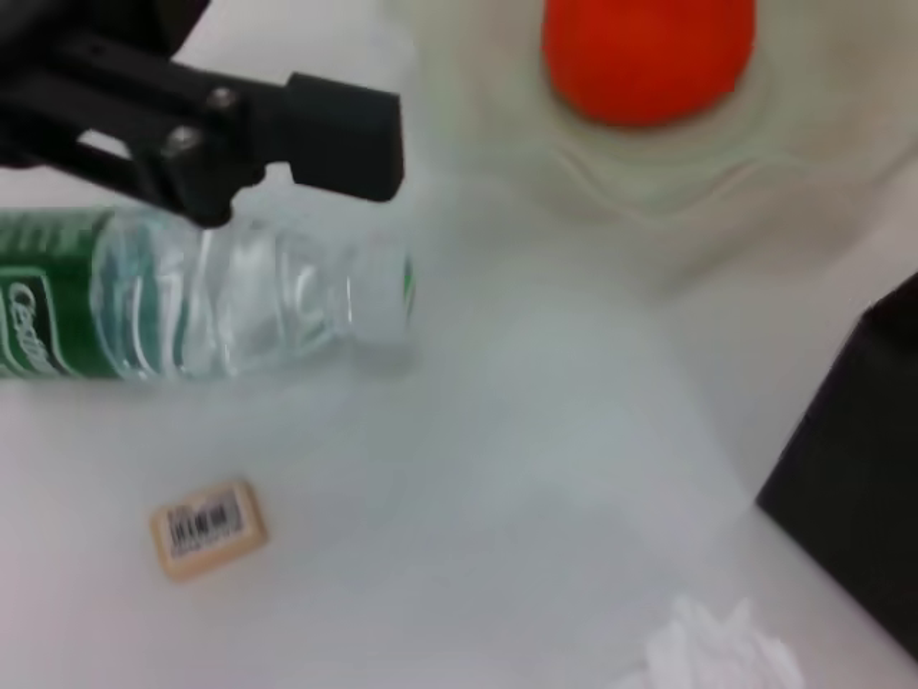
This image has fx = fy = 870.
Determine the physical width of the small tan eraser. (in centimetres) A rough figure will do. I'd estimate 3 centimetres.
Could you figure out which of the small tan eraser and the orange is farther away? It would be the orange.
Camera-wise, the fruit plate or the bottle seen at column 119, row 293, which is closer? The bottle.
